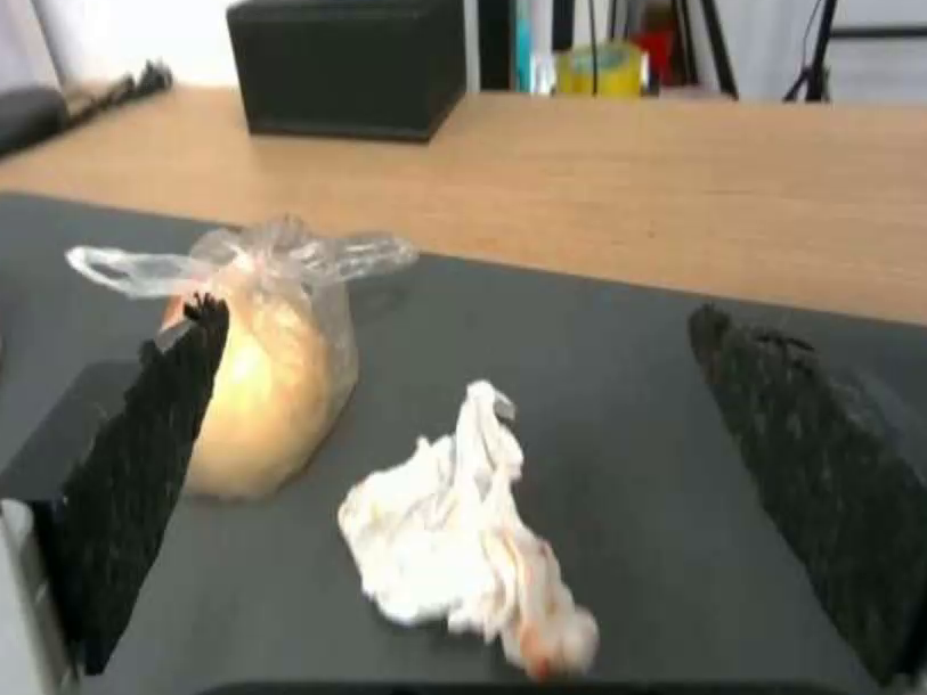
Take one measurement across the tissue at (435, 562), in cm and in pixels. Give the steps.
Actual size ≈ 6.3 cm
Endpoints: (363, 590), (529, 526)
Size in pixels = √((529 - 363)² + (590 - 526)²) = 178 px
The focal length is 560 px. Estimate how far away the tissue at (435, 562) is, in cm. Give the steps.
Distance from the camera = focal length × actual size / size in pixels = 560 × 6.3 / 178 = 19.8 cm
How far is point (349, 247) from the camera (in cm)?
30.5
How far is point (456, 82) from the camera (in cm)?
54.8
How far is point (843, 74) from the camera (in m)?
2.267
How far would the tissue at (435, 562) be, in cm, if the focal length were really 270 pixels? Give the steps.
Distance from the camera = focal length × actual size / size in pixels = 270 × 6.3 / 178 = 9.6 cm
